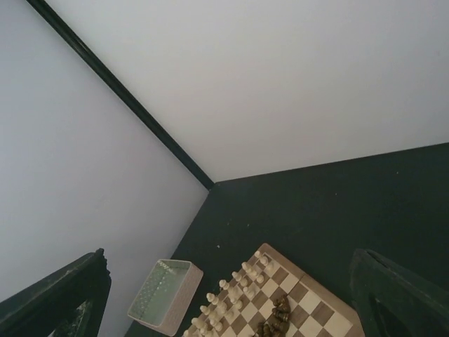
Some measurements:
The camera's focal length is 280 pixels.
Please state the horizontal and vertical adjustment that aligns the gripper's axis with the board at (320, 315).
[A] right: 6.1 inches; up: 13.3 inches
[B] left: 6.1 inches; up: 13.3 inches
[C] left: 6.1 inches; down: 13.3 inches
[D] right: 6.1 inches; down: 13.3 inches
D
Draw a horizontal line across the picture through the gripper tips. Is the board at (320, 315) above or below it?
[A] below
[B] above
A
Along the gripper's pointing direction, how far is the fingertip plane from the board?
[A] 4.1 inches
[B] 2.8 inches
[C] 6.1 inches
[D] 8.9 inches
D
